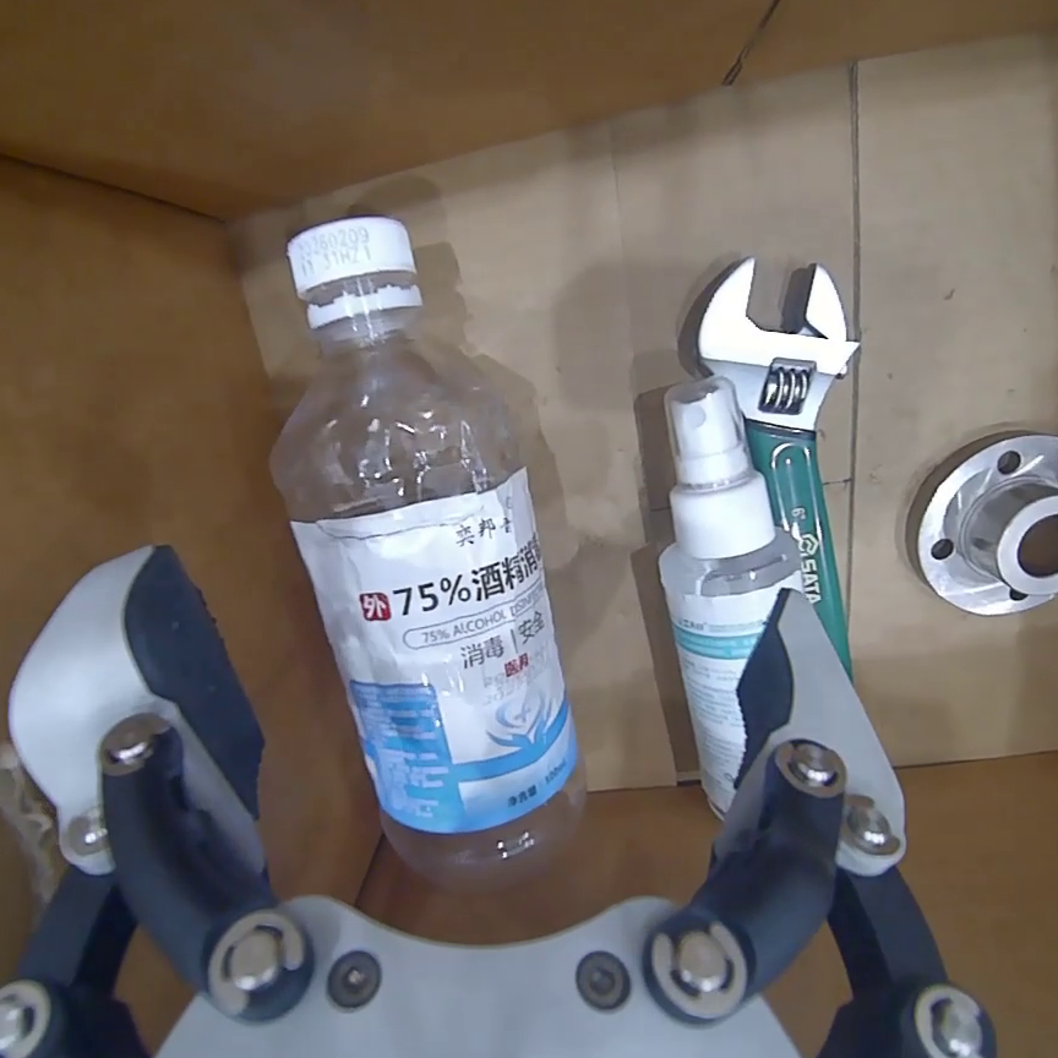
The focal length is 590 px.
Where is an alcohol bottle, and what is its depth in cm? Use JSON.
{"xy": [409, 487], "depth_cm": 13.6}
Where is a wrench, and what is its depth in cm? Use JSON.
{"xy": [778, 353], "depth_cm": 16.3}
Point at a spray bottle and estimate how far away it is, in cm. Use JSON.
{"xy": [721, 566], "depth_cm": 16.8}
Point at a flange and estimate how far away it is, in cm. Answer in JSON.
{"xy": [1008, 521], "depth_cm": 16.2}
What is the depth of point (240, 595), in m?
0.171
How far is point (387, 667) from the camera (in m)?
0.152
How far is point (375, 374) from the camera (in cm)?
13.9
